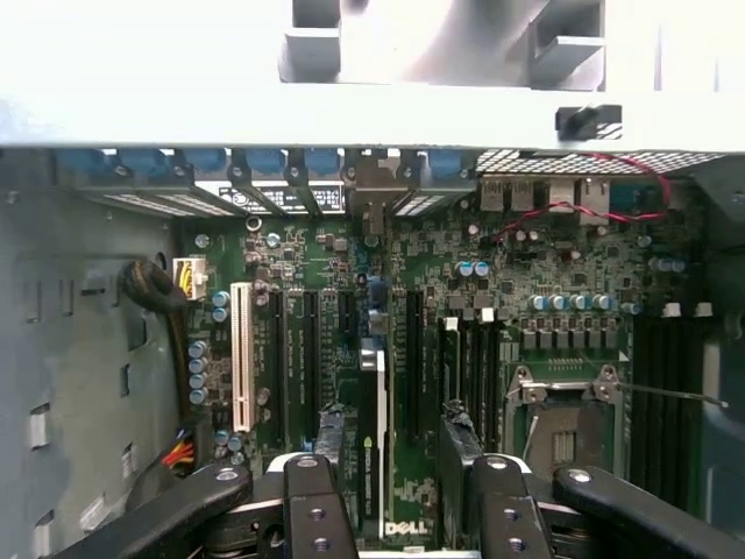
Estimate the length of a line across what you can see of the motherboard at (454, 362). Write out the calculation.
Actual size ≈ 27.1 cm
Edge pixels: (191, 384), (633, 348)
Apparent size = √((633 − 191)² + (384 − 348)²) = 443 px
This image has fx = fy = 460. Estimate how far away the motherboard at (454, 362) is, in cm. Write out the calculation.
Depth = focal length × actual size / apparent size = 460 × 27.1 / 443 = 28.1 cm
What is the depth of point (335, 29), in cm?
24.4
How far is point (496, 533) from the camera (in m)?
0.076
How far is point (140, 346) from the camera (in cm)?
22.8
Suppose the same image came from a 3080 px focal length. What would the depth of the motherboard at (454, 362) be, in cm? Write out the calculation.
Depth = focal length × actual size / apparent size = 3080 × 27.1 / 443 = 188.4 cm
